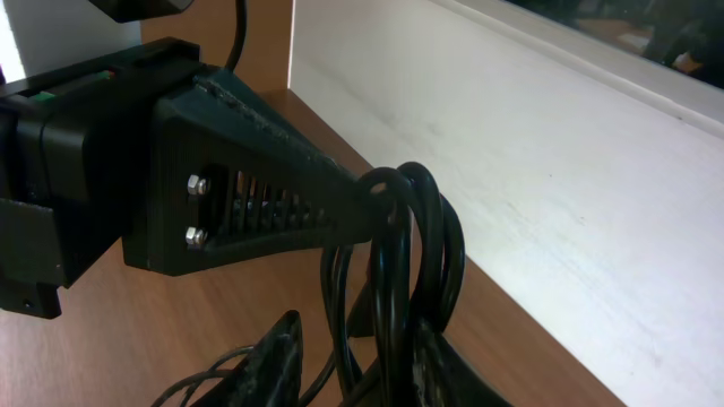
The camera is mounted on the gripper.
Which sits in front relative to the camera, the point at (84, 18) or the point at (591, 17)?
1. the point at (84, 18)
2. the point at (591, 17)
Answer: 1.
What depth does the camera see the point at (246, 330) at?
1. 22.1 centimetres
2. 50.6 centimetres
3. 14.6 centimetres
4. 33.5 centimetres
Answer: 2.
What depth does the camera see the point at (236, 179) at?
1. 2.8 centimetres
2. 5.9 centimetres
3. 1.3 centimetres
4. 12.4 centimetres
Answer: 4.
Find the distance between the point at (554, 101) and the camera.
1. 82.3 centimetres
2. 48.4 centimetres
3. 16.8 centimetres
4. 28.5 centimetres
Answer: 2.
the depth at the point at (414, 367)?
1. 15.5 centimetres
2. 27.4 centimetres
3. 8.7 centimetres
Answer: 3.
Along the viewing direction, how far away is the point at (534, 35)?
1. 75.9 centimetres
2. 181.4 centimetres
3. 49.1 centimetres
4. 117.3 centimetres
Answer: 3.
how far away is the point at (554, 101) from the point at (84, 18)
1. 51.2 centimetres
2. 28.9 centimetres
Answer: 1.
What's the distance between the point at (414, 367) and the point at (236, 179)?
1. 32.7 centimetres
2. 8.1 centimetres
3. 16.3 centimetres
4. 65.7 centimetres
Answer: 2.
